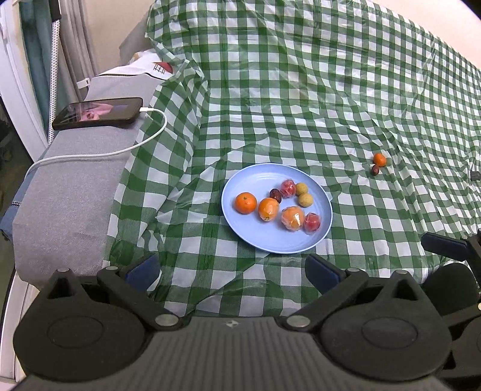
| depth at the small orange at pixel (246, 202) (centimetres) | 37.4 |
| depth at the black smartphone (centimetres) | 30.4 |
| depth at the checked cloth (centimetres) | 59.4 |
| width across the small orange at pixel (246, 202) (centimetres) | 3.8 |
